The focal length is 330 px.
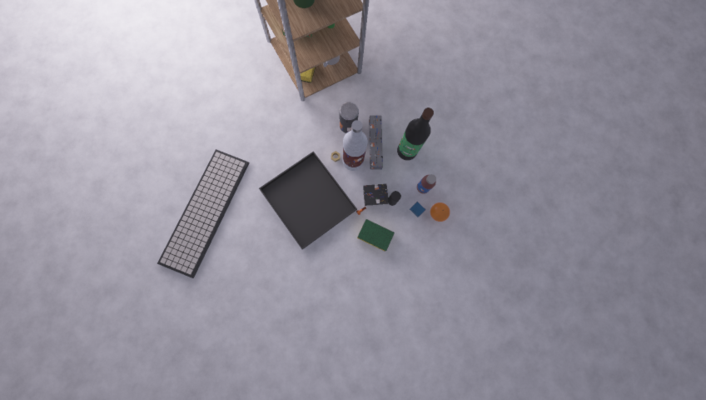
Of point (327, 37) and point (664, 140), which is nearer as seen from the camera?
point (327, 37)

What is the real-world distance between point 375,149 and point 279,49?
0.56 m

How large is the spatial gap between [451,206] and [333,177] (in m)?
0.44

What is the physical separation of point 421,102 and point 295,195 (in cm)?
59.6

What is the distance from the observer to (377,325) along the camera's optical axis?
42.38 inches

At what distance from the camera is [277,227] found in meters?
1.13

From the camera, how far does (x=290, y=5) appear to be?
94.7cm

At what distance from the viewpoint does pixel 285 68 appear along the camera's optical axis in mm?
1261

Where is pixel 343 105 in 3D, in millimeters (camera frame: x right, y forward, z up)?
(-32, 1105, 321)

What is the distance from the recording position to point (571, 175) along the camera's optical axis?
3.980ft

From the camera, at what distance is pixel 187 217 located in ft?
3.64

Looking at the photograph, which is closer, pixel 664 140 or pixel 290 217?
pixel 290 217

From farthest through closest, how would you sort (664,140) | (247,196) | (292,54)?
1. (664,140)
2. (247,196)
3. (292,54)

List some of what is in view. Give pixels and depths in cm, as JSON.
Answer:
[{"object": "tray", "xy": [307, 199], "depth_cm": 115.3}, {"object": "bottle", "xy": [426, 183], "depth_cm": 108.7}]

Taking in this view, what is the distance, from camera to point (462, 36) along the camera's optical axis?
132.2cm

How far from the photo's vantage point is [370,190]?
1.14 meters

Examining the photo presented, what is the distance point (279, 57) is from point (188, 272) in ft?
2.80

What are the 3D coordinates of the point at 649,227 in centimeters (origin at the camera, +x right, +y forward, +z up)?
(107.8, 118.2, -10.1)
